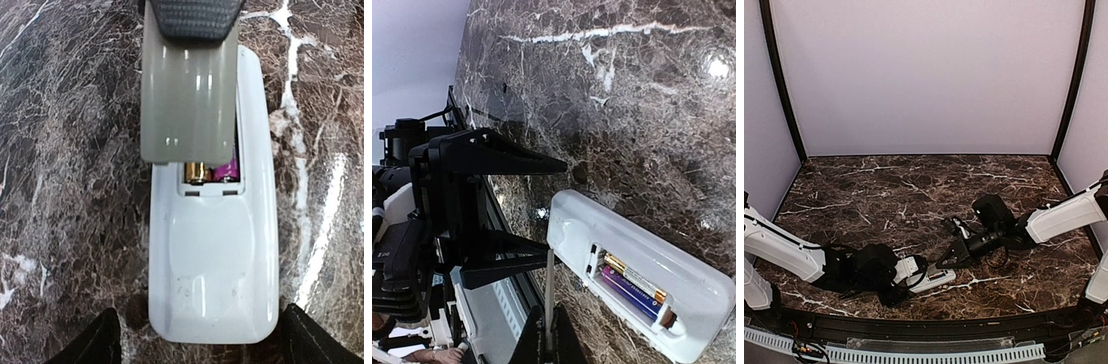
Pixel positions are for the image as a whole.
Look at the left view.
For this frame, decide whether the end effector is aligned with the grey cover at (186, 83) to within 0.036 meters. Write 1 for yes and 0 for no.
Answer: 0
